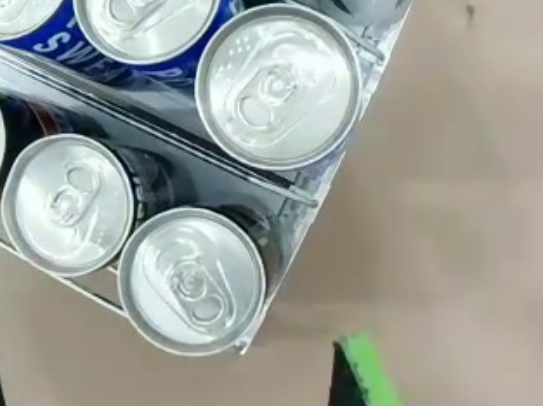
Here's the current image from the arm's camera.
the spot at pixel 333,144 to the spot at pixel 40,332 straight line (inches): 10
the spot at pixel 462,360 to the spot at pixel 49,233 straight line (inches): 9
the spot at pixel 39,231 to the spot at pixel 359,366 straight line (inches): 5
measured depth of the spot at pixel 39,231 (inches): 9
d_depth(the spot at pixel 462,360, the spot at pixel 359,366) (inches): 8
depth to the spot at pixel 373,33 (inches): 12
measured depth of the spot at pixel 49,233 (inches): 9
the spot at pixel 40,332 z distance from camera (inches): 14
